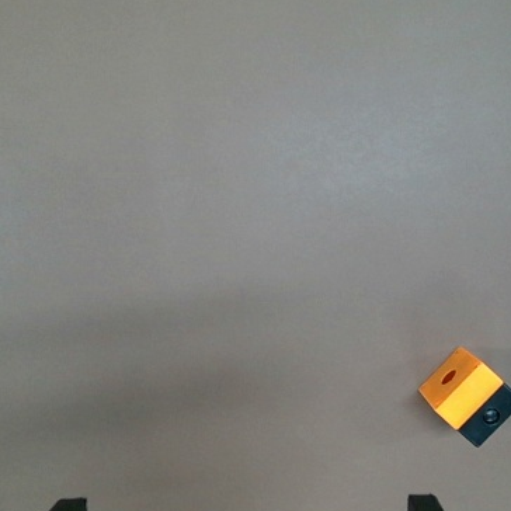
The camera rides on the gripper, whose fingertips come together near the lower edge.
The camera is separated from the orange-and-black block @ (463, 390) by five hundred sixty-three millimetres.
